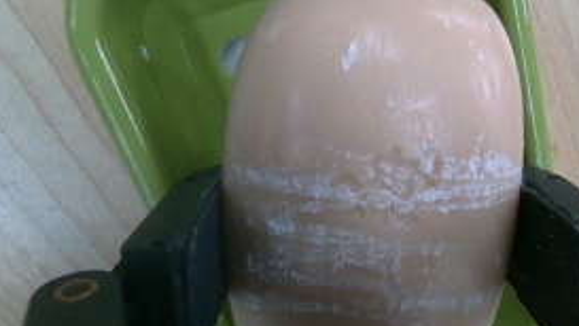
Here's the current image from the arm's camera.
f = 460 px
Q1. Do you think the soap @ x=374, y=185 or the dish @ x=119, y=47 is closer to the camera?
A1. soap

